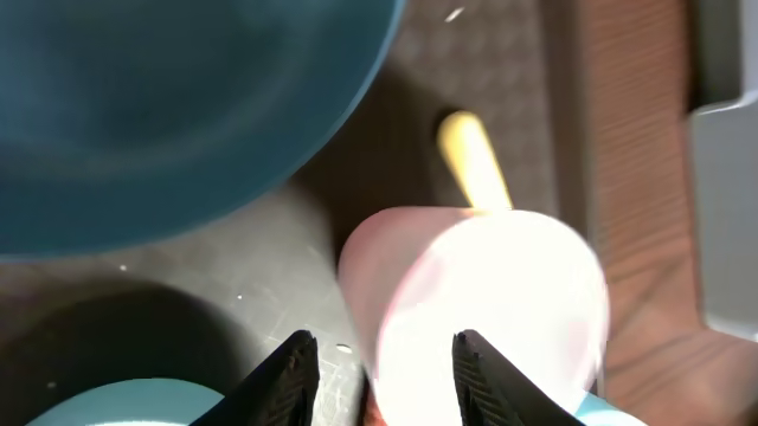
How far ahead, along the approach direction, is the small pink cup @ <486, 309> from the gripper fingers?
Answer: 1.6 cm.
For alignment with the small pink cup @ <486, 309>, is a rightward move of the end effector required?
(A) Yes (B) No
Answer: (A) Yes
